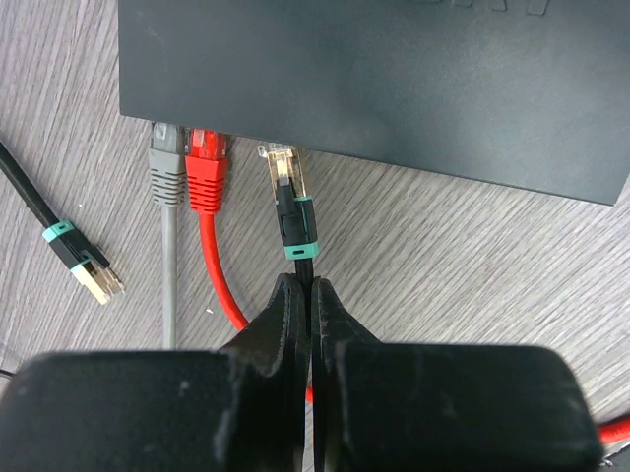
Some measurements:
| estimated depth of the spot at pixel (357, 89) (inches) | 4.4 |
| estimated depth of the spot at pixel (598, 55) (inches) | 3.9 |
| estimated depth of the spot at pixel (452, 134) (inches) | 4.4 |
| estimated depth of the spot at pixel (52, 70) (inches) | 6.3 |
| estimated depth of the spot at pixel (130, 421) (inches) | 1.2 |
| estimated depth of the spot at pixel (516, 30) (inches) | 4.0 |
